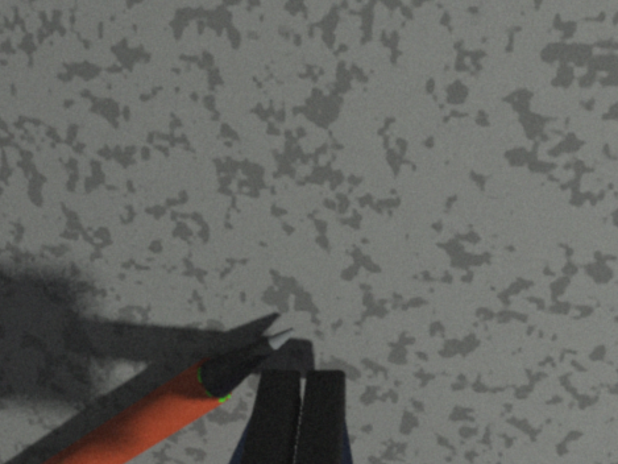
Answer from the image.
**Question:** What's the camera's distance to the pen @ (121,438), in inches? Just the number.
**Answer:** 5.0

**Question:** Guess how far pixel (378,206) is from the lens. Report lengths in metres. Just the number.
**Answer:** 0.108

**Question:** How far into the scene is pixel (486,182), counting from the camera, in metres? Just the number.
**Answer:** 0.103

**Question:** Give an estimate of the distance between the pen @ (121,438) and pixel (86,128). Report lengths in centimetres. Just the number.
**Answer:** 5.3

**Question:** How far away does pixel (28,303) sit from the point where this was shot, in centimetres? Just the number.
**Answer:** 13.1

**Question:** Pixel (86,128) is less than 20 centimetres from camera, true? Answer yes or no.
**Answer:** yes

